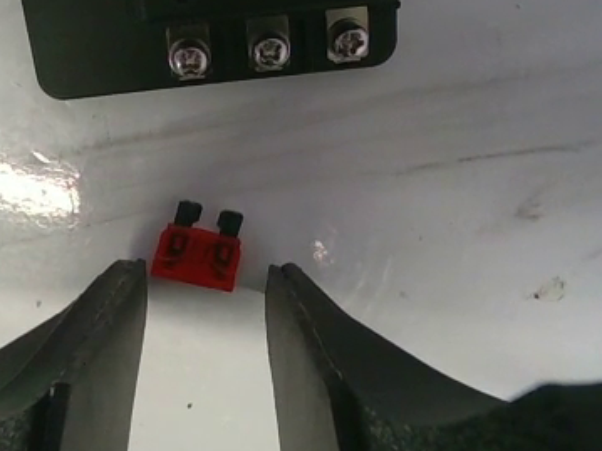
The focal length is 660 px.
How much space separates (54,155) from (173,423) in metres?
0.08

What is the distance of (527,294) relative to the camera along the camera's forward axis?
0.543 feet

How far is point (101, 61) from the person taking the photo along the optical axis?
0.399 ft

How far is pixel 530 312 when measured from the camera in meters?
0.17

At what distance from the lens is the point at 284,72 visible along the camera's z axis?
127 millimetres

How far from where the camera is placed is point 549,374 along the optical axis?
0.18 metres

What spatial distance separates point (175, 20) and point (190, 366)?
0.09 metres

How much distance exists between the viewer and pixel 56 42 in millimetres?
119

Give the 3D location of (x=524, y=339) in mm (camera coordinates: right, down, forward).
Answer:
(54, 28, 171)

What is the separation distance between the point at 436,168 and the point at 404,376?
0.07 m

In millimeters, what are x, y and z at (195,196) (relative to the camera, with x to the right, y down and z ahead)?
(-23, -6, 142)

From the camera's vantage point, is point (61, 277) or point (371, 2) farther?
point (61, 277)

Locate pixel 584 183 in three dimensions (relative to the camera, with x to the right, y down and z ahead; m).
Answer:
(0.062, -0.010, 0.154)

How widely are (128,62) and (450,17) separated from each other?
0.06 metres

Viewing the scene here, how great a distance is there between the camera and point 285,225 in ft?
0.48

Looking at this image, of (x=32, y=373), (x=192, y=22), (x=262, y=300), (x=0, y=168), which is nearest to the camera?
(x=32, y=373)

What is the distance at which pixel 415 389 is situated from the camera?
8.0 centimetres

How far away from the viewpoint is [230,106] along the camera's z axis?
0.440 ft

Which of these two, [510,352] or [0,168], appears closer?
[0,168]

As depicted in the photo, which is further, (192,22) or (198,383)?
(198,383)

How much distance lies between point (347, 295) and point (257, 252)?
25 millimetres

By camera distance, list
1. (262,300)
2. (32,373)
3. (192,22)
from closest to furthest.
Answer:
(32,373) < (192,22) < (262,300)

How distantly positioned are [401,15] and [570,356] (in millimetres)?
98
